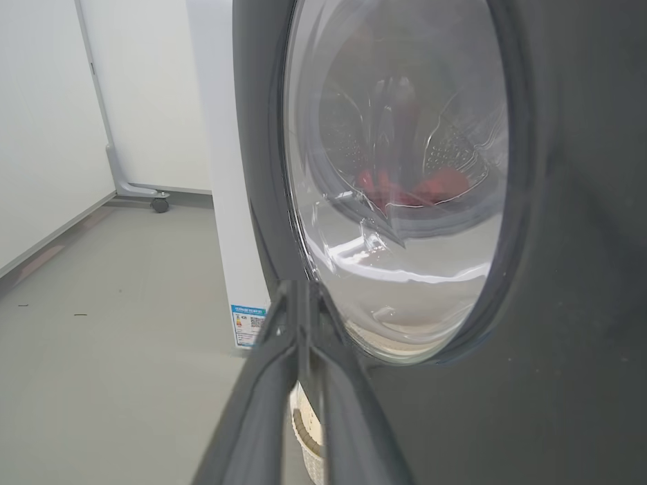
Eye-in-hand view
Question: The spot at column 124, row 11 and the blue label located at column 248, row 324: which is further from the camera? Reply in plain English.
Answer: Given the spot at column 124, row 11 and the blue label located at column 248, row 324, the farther one from the lens is the spot at column 124, row 11.

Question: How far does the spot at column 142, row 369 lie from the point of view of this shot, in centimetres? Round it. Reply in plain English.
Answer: The spot at column 142, row 369 sits 61 cm from the camera.

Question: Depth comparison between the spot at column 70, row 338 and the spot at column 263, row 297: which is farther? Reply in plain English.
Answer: As for the spot at column 70, row 338 and the spot at column 263, row 297, the farther away is the spot at column 70, row 338.

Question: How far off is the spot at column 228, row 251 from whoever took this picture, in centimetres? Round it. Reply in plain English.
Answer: The depth of the spot at column 228, row 251 is 53 cm.

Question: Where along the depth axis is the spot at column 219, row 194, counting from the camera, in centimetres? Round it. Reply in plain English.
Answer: The camera is separated from the spot at column 219, row 194 by 48 cm.

